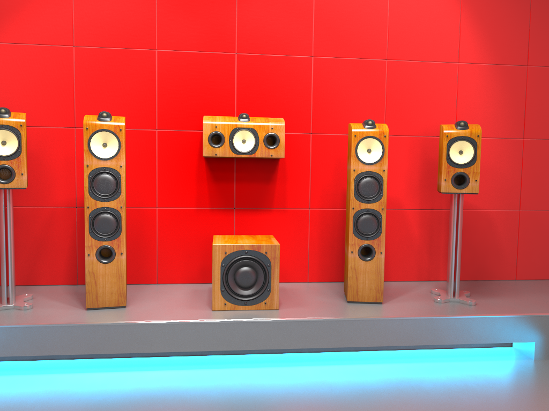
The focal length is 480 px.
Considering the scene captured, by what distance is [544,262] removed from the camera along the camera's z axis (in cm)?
340

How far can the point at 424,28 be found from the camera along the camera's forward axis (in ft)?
10.4

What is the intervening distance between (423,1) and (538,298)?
2.04 meters

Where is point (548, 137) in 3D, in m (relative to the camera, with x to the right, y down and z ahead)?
(1.92, -0.48, 3.33)

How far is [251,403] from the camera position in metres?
2.05

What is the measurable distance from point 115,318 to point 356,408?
1.24m

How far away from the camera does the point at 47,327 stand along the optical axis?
2.27 meters

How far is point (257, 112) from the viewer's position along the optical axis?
122 inches

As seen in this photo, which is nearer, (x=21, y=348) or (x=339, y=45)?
(x=21, y=348)

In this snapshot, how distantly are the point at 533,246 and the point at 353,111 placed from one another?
1.62 metres

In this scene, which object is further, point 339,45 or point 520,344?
point 339,45

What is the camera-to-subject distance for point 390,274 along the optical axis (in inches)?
129

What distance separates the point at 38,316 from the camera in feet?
7.89

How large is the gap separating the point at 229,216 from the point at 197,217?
0.67 ft

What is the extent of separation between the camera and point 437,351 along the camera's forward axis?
8.77ft

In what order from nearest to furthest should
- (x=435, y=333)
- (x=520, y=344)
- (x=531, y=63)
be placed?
(x=435, y=333) → (x=520, y=344) → (x=531, y=63)

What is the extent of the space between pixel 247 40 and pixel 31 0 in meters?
1.33

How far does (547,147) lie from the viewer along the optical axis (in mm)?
3335

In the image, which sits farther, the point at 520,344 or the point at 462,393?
the point at 520,344

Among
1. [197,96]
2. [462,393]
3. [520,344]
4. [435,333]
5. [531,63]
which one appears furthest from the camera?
[531,63]

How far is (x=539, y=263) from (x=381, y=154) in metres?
1.65

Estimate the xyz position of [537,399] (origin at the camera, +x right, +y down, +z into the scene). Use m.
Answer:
(1.18, 0.87, 2.13)

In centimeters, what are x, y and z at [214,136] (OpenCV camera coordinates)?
(-39, -44, 307)
